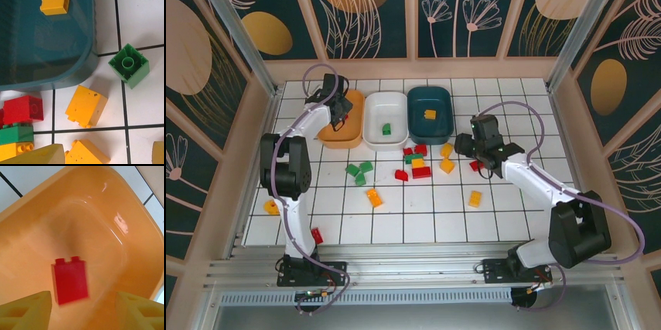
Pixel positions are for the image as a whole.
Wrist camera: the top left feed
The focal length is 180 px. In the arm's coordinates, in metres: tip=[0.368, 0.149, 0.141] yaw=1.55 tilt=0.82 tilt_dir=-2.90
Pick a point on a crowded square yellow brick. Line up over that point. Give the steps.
Crowded square yellow brick: pixel (86, 156)
Spot straight below the gripper: (136, 147)
Offset right in the image: about -0.050 m
Offset up in the image: about -0.007 m
Image right, in the arm's axes = (cos(yaw), sin(yaw)) = (cos(1.55), sin(1.55)) = (0.021, 1.000)
Image up, in the arm's axes = (-sin(yaw), cos(yaw)) = (-1.000, 0.021)
Move = offset right * image right + offset up * image up = -0.050 * (0.021, 1.000) + (-0.007) * (-1.000, 0.021) = (0.006, -0.050) m
New position = tip + move = (0.368, 0.149) + (0.006, -0.050) = (0.374, 0.099) m
Length of the move = sqrt(0.006^2 + (-0.050)^2) = 0.050 m
Lined up before moving (within 0.02 m)? 0.050 >= 0.02, so no
